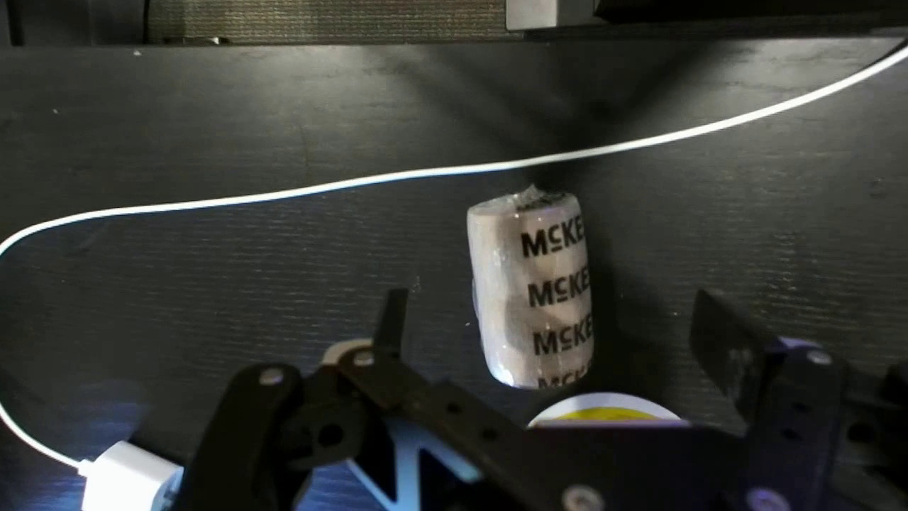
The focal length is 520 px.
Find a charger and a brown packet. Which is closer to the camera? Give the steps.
Charger: at (128, 480), depth ≈ 30.8 cm
Brown packet: at (531, 292), depth ≈ 21.3 cm
Depths: 21.3 < 30.8
Closer to the camera: brown packet
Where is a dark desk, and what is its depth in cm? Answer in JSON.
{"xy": [284, 284], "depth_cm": 28.9}
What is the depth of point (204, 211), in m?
0.287
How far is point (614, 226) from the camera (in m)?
0.251
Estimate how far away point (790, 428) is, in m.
0.086
